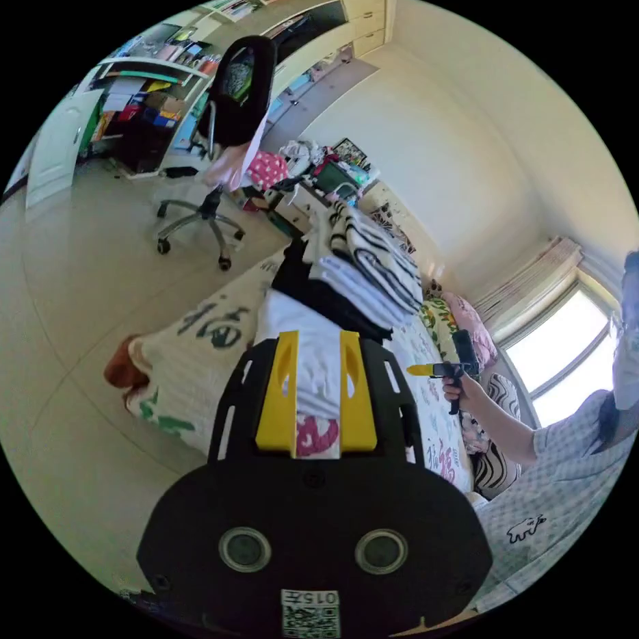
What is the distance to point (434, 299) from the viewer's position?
223.9 cm

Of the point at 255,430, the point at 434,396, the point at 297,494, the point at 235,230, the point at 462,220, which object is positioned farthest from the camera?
the point at 462,220

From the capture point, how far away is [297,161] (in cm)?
158.4

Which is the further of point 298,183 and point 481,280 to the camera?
point 481,280

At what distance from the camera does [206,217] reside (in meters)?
1.091

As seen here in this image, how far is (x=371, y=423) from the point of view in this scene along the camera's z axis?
65 mm

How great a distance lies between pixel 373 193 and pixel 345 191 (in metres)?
0.442

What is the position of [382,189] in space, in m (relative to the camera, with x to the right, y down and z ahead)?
(0.796, -1.644, 2.049)

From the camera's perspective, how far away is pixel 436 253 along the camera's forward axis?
230.1cm

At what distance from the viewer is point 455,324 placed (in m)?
1.836

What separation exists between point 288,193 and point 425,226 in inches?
69.73

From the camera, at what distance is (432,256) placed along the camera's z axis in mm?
2334

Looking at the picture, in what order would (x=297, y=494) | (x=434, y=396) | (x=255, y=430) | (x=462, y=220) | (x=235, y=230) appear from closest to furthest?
1. (x=297, y=494)
2. (x=255, y=430)
3. (x=434, y=396)
4. (x=235, y=230)
5. (x=462, y=220)

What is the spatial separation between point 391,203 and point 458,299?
1472 mm

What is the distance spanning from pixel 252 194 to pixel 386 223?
1496mm

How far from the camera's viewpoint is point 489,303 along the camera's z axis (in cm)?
205.7

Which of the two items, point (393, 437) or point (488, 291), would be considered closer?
point (393, 437)

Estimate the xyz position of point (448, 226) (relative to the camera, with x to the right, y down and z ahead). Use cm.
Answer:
(172.8, -126.9, 207.5)

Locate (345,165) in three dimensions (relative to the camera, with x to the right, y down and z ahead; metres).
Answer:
(0.297, -1.753, 1.772)

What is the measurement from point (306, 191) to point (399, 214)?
124.4 centimetres

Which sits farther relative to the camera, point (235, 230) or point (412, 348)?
point (235, 230)

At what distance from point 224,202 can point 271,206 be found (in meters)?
0.502
